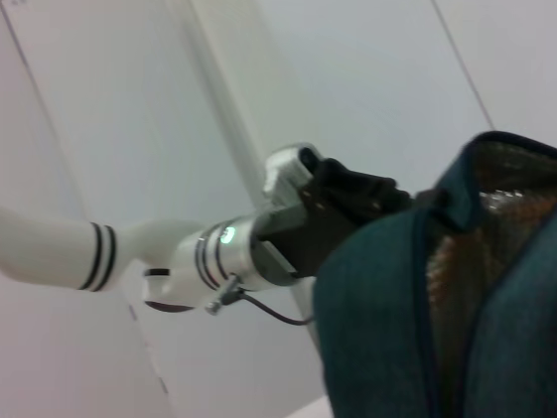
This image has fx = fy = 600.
Find the distance between pixel 418,87 and the camera. No need to be exact. 79 cm
What's the distance from my viewpoint to pixel 154,55? No need to be exact. 148 cm
Distance from camera to pixel 11,122: does it exceed 70 cm? yes
Give me the range from the camera to pixel 405,106. No need to be exact. 83 cm
What's the camera's distance to pixel 55,348? No need to be exact. 144 cm
How far off is pixel 144,415 from whoever took this picture? No need to be exact. 147 cm
